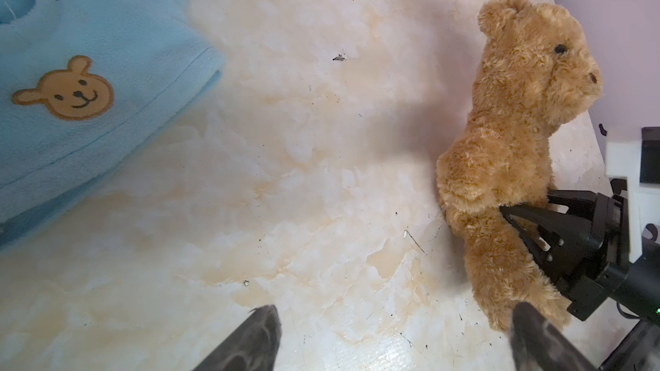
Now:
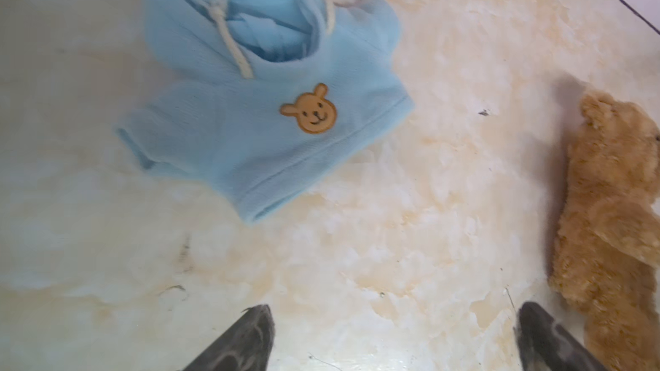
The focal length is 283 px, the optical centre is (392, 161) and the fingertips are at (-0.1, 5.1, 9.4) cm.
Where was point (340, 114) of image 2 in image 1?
[118, 88]
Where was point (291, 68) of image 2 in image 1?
out of view
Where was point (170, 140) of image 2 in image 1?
out of view
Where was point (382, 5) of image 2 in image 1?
out of view
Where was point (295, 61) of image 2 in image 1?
out of view
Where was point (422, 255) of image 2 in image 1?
[291, 225]
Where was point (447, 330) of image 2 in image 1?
[343, 294]
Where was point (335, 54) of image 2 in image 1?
[89, 15]
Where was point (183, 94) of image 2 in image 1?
out of view
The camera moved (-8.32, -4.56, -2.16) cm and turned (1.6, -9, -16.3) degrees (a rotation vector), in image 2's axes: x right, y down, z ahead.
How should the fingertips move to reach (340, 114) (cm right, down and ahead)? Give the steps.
In image 1: (118, 88)
Lens distortion: small
Corrected for the turn = (118, 88) rotated by (-1.6, 9, 16.3) degrees = (220, 45)
Parallax in x = 220 - 340 = -120 px
Pixels from centre = 220 - 392 = -172 px
Depth = (focal length * move right - pixels from centre * move ahead) / parallax = (283 * (-8.32) - (-172) * (-2.16)) / (-120) = (-2354.56 - 371.52) / (-120) = -2726.08 / (-120) = 22.7 cm
Right of the camera ~ -4.1 cm
Down from the camera ~ -3.5 cm
From the fingertips = (right, down, depth) - fingertips = (-4.1, -3.5, 22.7) - (-0.1, 5.1, 9.4) = (-4.0, -8.6, 13.3) cm
Between the fingers? no
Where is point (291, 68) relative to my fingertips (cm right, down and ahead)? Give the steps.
In image 1: out of view, so can't triangulate
Depth ~ 19.4 cm
Right of the camera ~ -6.9 cm
Down from the camera ~ -6.0 cm
From the fingertips = (right, down, depth) - fingertips = (-6.9, -6.0, 19.4) - (-0.1, 5.1, 9.4) = (-6.8, -11.1, 10.0) cm
Between the fingers? no
